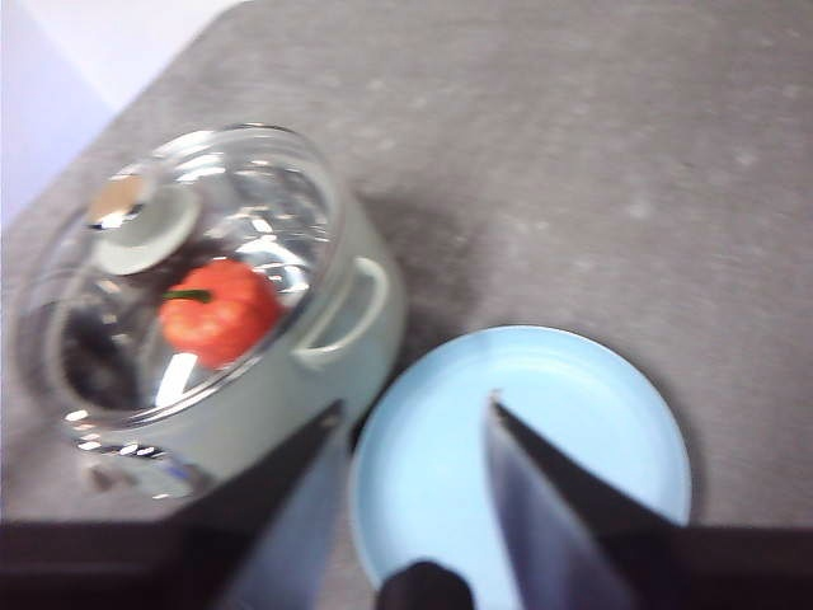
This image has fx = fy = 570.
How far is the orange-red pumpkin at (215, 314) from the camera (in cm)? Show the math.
Real size: about 7.8 cm
Edges: (173, 349), (263, 276)
Size in pixels = sqrt((263 - 173)^2 + (349 - 276)^2) = 116 px
Depth = focal length * real size / size in pixels = 570 * 7.8 / 116 = 38.3 cm
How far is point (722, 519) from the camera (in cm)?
31.5
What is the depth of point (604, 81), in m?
0.540
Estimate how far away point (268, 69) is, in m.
0.774
